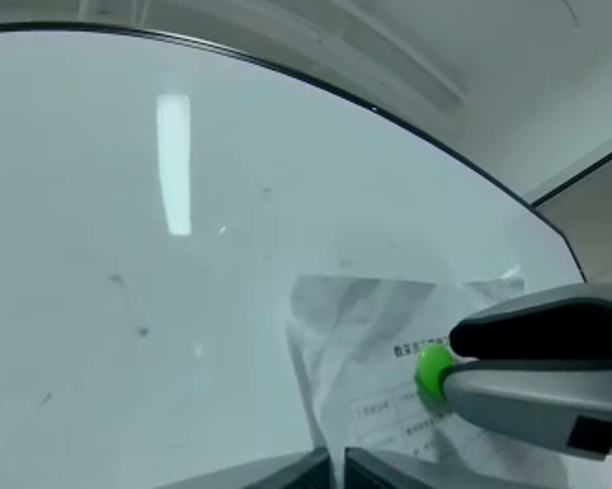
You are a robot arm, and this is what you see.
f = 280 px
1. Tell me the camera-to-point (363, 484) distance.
about 7.3 cm
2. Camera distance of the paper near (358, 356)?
about 12.5 cm
